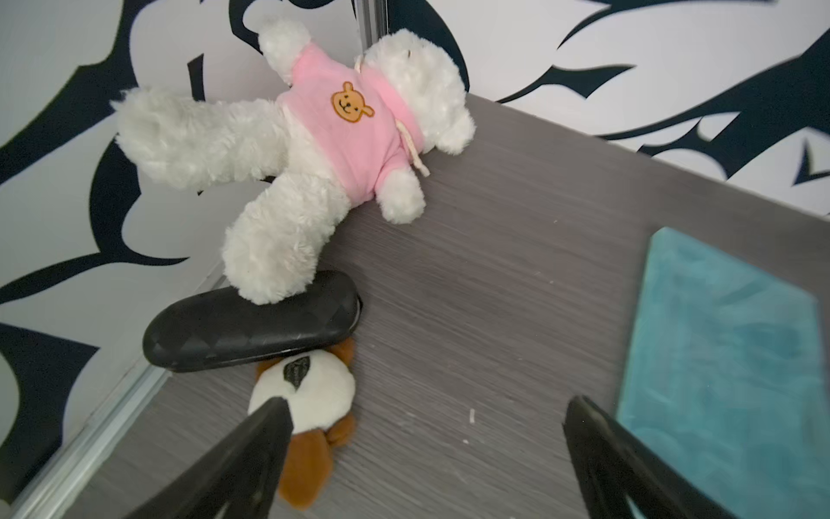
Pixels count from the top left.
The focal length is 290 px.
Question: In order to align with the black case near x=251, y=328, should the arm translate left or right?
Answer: Left.

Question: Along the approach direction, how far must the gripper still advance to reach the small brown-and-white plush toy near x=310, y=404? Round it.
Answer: 8 centimeters.

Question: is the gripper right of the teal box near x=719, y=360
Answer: No.

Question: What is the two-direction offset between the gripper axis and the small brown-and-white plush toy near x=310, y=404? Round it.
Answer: Left by 8 centimeters / down by 10 centimeters.

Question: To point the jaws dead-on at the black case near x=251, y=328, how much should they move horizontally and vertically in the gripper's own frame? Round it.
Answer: Left by 13 centimeters / down by 6 centimeters.

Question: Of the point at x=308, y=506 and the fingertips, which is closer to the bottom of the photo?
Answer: The point at x=308, y=506.

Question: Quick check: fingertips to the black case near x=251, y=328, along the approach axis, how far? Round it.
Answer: 11 centimeters.

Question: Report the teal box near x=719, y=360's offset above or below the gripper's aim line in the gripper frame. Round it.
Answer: Down by 12 centimeters.

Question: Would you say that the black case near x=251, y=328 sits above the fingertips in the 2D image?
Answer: Yes.

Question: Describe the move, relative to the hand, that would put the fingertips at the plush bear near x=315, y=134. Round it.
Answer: Left by 9 centimeters / up by 6 centimeters / forward by 21 centimeters.

